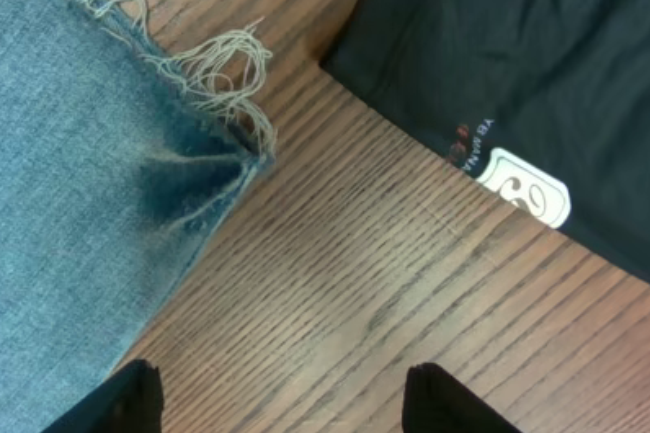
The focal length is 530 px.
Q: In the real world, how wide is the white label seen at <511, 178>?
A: Somewhere near 1.3 centimetres.
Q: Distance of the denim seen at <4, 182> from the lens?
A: Maybe 16.1 centimetres.
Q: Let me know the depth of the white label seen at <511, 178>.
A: Looks like 17.6 centimetres.
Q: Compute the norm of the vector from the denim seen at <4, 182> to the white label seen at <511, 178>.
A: Best guess: 16.2 centimetres.
